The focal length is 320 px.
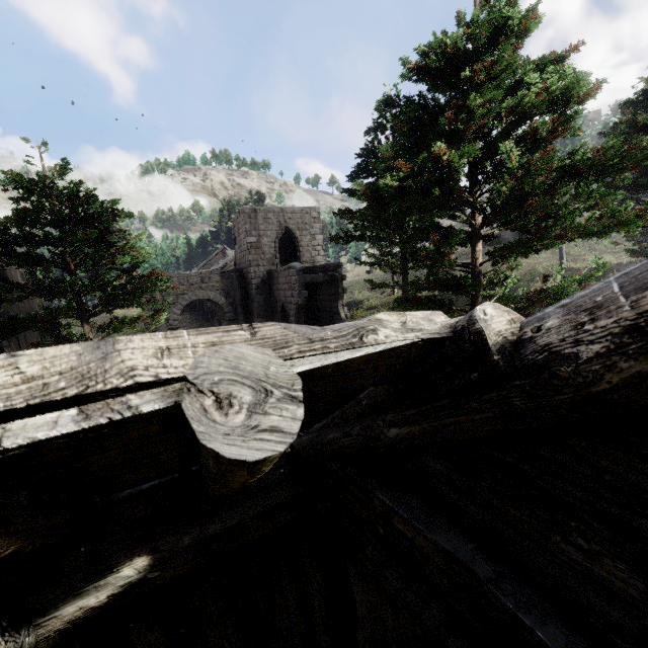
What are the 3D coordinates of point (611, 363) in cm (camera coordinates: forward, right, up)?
(82, 73, -10)

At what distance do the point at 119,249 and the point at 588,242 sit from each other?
1531 inches

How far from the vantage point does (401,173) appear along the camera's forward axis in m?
6.09

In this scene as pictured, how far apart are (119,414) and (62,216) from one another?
11.8 meters

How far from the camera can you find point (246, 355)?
2.68 feet

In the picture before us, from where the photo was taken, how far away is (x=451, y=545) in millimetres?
1436

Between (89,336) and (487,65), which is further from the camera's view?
(89,336)

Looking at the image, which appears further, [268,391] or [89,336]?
[89,336]

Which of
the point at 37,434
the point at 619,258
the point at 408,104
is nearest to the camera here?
the point at 37,434

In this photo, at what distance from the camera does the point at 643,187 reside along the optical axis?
11.8 m

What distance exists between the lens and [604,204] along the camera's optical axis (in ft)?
23.8

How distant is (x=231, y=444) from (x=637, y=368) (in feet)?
3.21

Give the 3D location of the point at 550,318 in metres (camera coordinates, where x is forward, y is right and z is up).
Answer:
(1.03, 0.72, 0.02)

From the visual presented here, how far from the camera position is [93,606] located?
7.41ft

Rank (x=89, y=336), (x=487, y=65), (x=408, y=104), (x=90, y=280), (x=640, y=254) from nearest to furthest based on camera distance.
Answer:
(x=487, y=65) → (x=408, y=104) → (x=90, y=280) → (x=89, y=336) → (x=640, y=254)

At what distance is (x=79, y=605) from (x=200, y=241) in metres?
65.5

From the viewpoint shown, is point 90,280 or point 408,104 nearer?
point 408,104

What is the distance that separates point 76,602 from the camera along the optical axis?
7.16 feet

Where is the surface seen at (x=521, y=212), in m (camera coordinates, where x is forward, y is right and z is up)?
(5.90, 3.61, 2.04)

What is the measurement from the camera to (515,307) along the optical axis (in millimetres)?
7957

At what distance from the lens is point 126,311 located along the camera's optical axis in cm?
4088

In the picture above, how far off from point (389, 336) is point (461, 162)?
214 inches

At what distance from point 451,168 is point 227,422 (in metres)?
6.37
